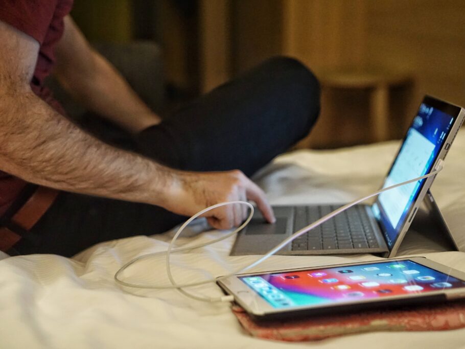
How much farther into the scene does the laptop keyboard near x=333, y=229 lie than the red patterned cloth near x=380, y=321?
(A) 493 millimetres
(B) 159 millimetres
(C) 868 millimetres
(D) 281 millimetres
D
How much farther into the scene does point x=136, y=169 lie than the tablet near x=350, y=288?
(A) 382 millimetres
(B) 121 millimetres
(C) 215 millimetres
C
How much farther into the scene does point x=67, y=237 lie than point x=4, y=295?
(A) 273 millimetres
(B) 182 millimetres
A
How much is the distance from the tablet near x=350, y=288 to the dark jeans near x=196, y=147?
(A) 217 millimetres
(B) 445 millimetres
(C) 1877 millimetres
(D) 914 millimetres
B
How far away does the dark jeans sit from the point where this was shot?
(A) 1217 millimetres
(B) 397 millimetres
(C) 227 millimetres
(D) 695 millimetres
A
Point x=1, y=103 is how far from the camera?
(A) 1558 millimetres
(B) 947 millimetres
B
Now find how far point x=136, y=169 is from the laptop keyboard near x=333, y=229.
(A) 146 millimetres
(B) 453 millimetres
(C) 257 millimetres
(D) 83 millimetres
C
